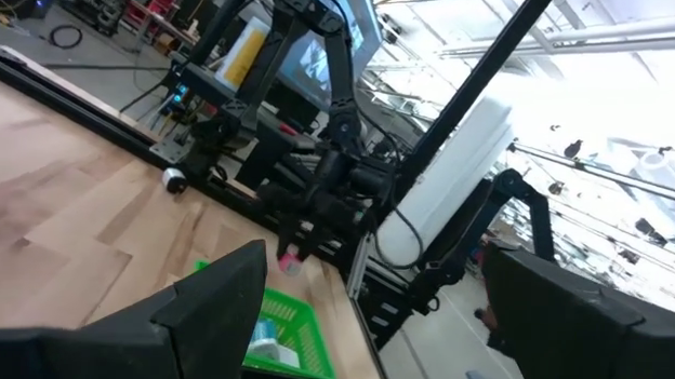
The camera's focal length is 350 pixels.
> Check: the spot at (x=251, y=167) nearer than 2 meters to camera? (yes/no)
Yes
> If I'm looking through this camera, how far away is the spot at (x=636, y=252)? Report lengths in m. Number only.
3.82
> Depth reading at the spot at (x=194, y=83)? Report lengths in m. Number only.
1.00
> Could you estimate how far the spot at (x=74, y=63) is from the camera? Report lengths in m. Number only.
3.31
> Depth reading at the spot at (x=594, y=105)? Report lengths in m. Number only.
3.83
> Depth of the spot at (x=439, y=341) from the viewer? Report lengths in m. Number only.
3.14
